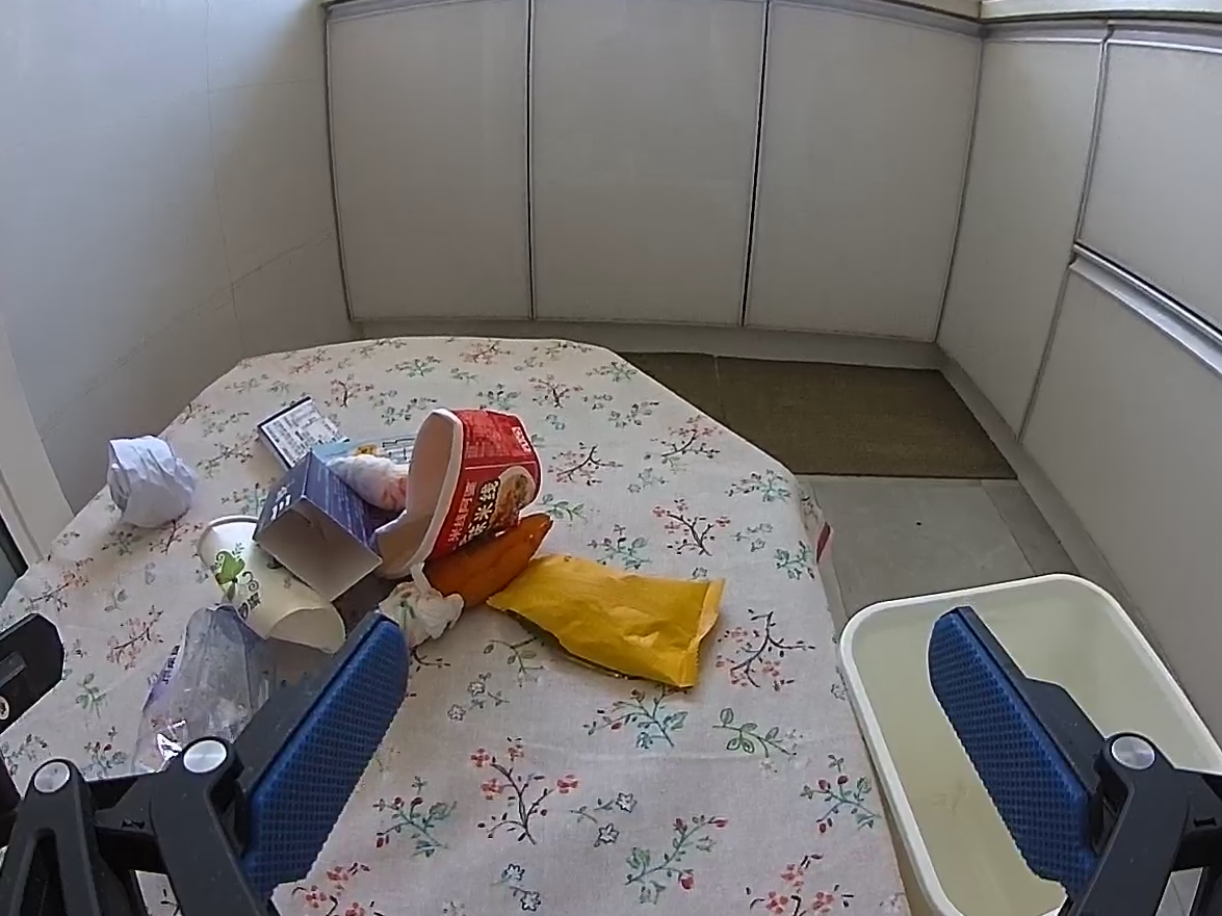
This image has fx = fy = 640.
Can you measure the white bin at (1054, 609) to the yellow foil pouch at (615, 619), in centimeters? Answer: roughly 31.2 centimeters
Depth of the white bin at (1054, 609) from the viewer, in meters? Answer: It's 0.391 meters away.
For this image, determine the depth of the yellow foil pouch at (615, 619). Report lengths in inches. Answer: The yellow foil pouch at (615, 619) sits about 13.2 inches away.
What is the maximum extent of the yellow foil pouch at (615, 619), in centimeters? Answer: around 12.4 centimeters
